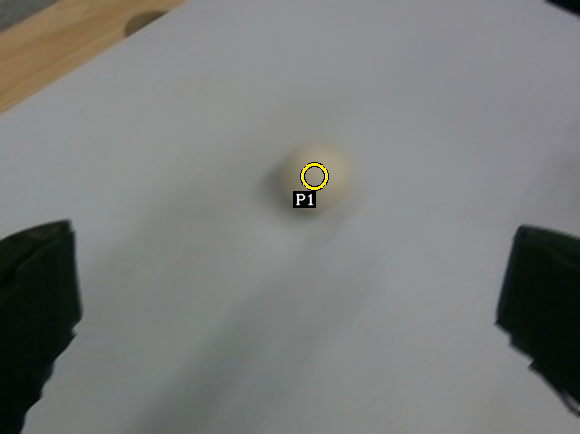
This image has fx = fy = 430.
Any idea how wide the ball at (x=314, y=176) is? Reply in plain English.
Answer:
It measures about 4.1 cm.
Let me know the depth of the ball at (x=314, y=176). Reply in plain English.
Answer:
Its depth is about 23.2 cm.
